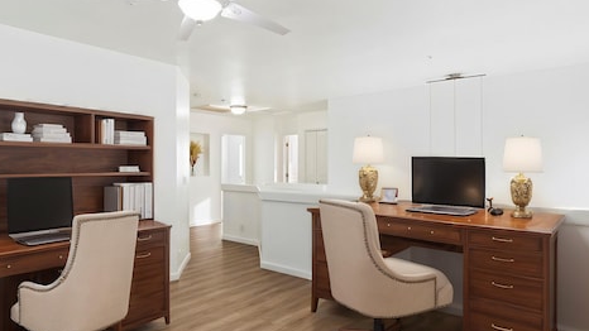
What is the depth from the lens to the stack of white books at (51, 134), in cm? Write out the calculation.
Edges: (31, 133), (70, 133)
Physical span parallel to the image plane ≈ 29.8 cm
Span in pixels = 70 − 31 = 39 px
Focal length ≈ 400 px
Depth = focal length × physical span / span in pixels = 400 × 29.8 / 39 = 305.6 cm
